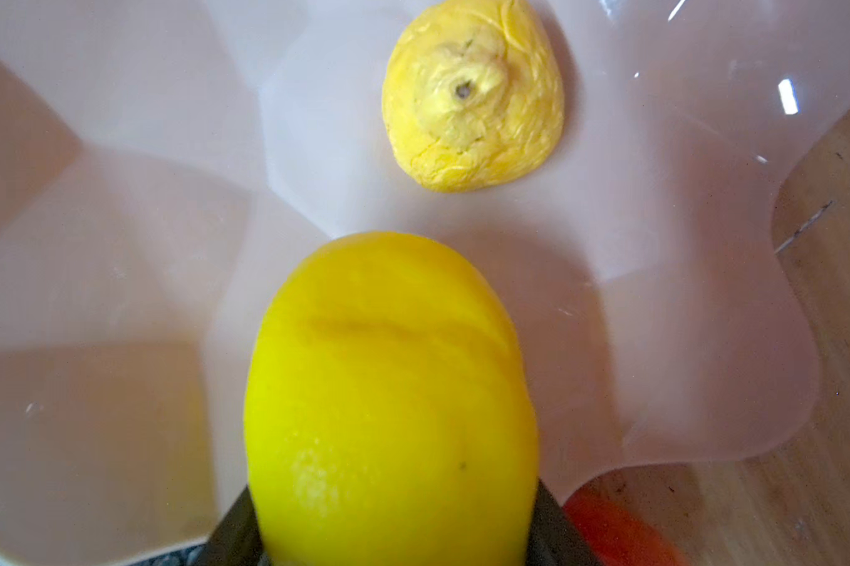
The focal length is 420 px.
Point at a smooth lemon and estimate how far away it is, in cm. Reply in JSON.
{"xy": [393, 432], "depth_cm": 7.2}
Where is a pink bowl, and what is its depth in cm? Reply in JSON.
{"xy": [98, 244], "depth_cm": 12.9}
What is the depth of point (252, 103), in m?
0.150
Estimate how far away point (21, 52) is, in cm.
11.6
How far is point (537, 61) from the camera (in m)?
0.118
